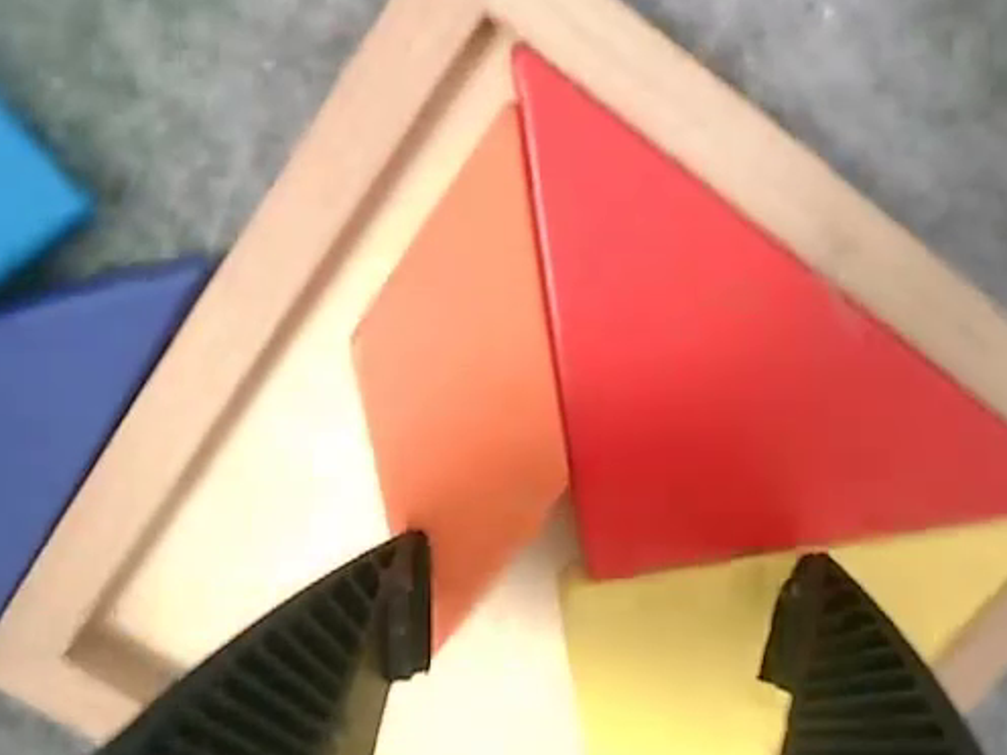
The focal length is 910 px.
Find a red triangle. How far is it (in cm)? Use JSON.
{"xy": [748, 415], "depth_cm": 12.5}
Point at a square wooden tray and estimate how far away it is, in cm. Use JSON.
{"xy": [230, 492], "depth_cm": 13.3}
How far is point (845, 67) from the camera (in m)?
0.12
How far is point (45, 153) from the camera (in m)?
0.12
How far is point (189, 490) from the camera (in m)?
0.13
